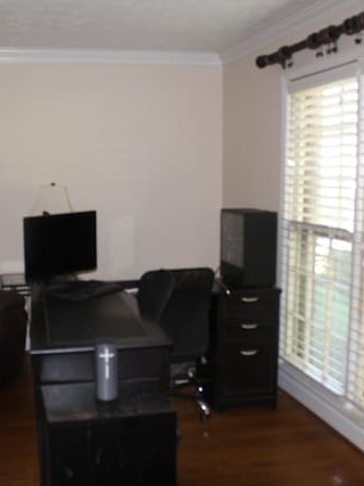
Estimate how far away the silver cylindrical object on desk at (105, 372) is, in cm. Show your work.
Edge pixels: (105, 343), (107, 402)
True size ≈ 23.5 cm
Size in pixels = √((107 - 105)² + (402 - 343)²) = 59 px
Focal length ≈ 590 px
Depth = focal length × true size / size in pixels = 590 × 23.5 / 59 = 235.0 cm
